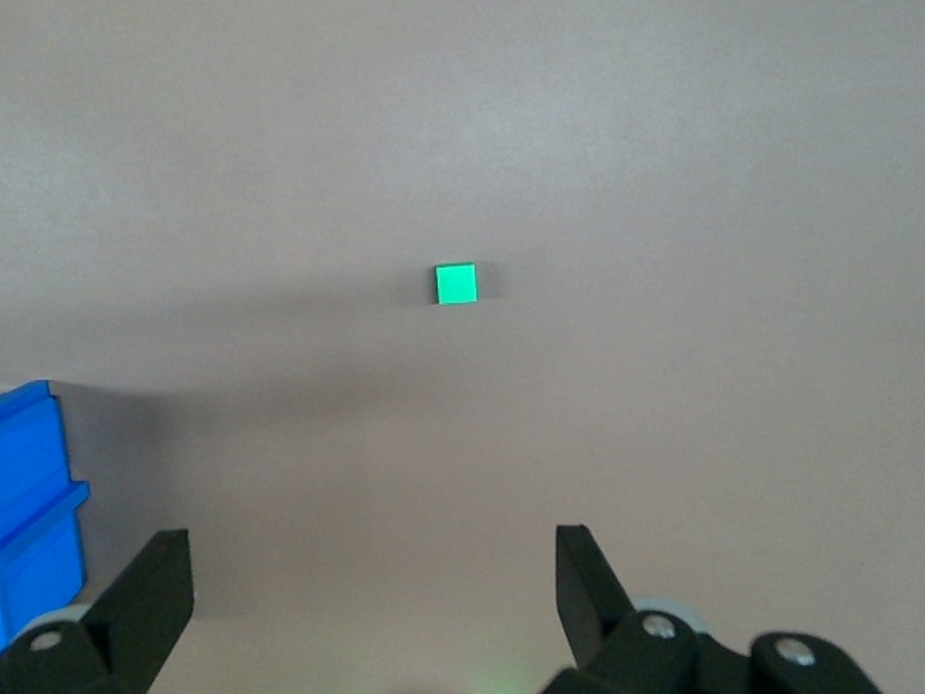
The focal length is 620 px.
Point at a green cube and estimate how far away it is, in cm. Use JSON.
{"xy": [457, 282], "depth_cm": 59.1}
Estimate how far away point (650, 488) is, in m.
0.649
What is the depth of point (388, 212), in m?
0.608
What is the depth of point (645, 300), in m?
0.611
